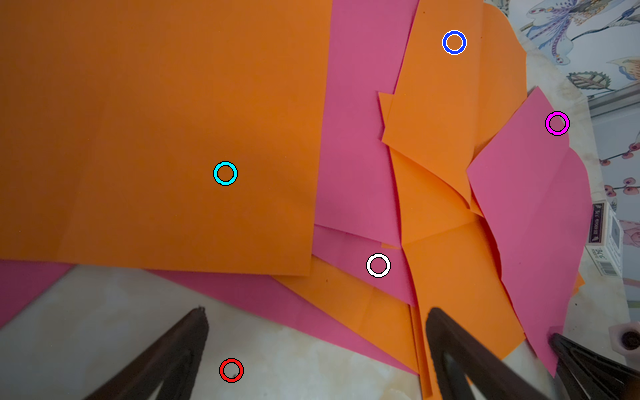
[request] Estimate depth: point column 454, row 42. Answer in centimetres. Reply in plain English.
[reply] 23.3 centimeters or so.
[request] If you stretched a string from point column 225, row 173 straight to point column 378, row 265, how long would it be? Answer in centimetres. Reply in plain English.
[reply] The distance is about 10.8 centimeters.
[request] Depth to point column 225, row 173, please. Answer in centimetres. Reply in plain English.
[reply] It's 11.4 centimeters away.
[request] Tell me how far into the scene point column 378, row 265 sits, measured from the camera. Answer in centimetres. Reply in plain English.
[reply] About 14.8 centimeters.
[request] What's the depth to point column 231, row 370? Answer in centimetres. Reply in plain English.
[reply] Roughly 10.4 centimeters from the viewpoint.
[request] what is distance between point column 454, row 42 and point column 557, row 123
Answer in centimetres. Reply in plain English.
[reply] Around 22.0 centimeters, point to point.
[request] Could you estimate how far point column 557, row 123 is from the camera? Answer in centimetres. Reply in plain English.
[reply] Looks like 31.6 centimeters.
